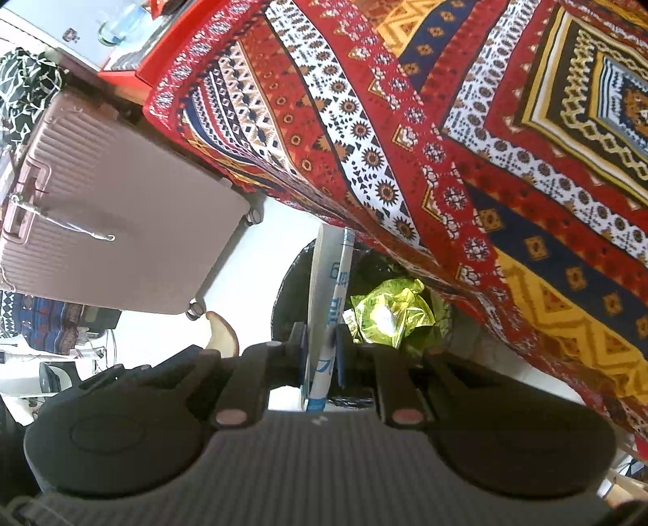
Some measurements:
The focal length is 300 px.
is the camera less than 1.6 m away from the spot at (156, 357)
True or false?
true
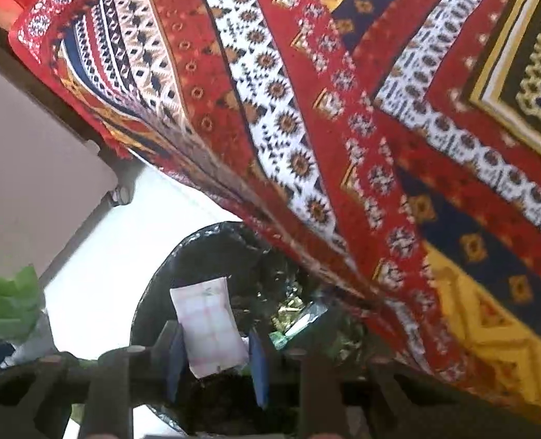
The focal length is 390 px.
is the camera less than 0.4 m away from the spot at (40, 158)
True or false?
false
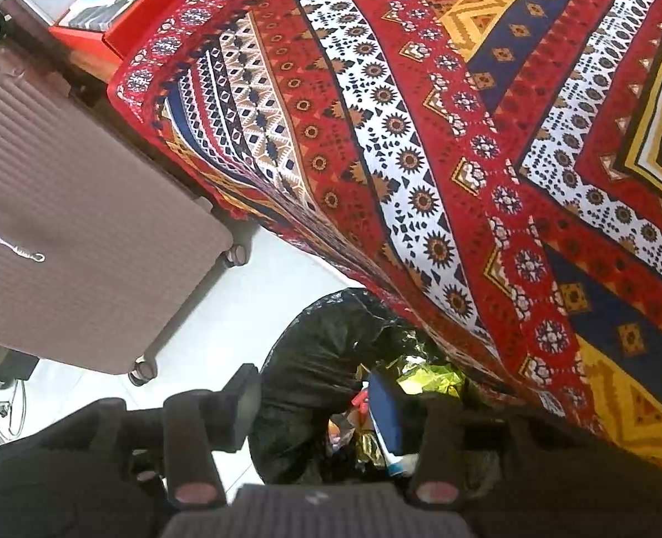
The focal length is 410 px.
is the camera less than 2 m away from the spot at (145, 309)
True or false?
true
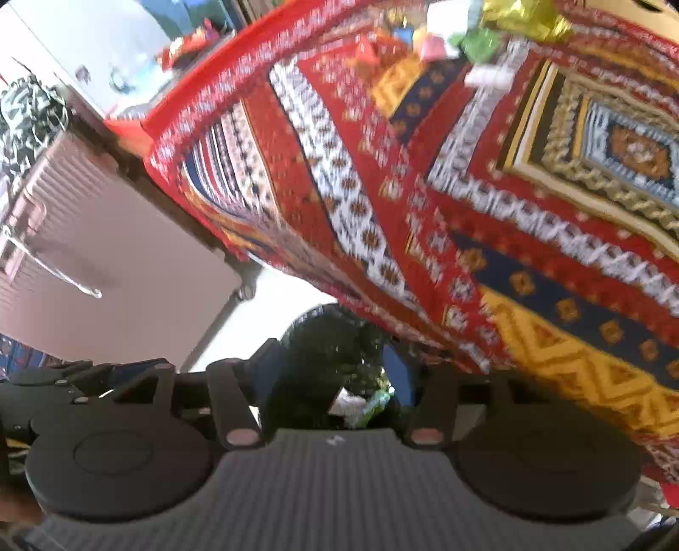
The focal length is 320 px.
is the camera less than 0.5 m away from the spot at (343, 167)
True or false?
true
